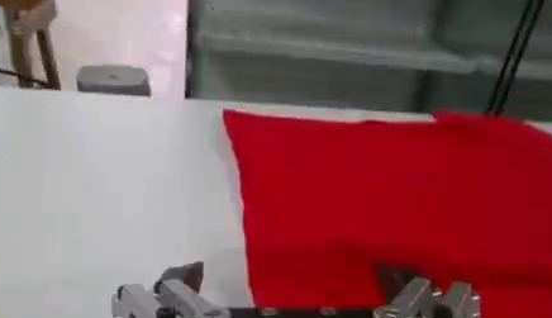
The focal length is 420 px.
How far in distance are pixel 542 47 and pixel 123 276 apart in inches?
77.63

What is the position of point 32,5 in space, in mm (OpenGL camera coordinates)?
(-830, 521, -1401)

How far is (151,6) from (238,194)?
1.537 metres

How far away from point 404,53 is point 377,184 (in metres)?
1.065

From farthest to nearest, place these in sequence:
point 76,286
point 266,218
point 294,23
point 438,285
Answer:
point 294,23 → point 266,218 → point 438,285 → point 76,286

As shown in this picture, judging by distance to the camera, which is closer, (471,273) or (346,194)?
(471,273)

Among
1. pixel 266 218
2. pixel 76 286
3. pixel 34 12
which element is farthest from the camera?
pixel 34 12

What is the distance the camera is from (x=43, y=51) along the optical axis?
1338 millimetres

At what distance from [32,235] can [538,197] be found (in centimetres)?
46.1

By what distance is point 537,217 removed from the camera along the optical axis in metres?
0.392

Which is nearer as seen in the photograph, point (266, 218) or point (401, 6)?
point (266, 218)

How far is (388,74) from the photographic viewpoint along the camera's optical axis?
1.680 meters

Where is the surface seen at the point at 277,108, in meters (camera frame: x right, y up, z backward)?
(0.002, 0.069, -0.572)

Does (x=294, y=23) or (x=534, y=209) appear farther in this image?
(x=294, y=23)

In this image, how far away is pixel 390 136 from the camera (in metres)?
0.517

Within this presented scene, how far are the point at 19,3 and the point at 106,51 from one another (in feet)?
1.217

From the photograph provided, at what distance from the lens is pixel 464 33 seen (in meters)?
1.603

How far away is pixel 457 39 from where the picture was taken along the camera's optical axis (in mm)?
1591

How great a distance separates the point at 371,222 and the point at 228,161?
0.152m

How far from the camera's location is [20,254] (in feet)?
0.874

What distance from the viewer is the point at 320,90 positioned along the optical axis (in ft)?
5.494

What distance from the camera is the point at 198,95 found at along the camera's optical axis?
1.621 metres

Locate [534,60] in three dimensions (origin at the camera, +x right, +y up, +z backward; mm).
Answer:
(909, 347, -1487)
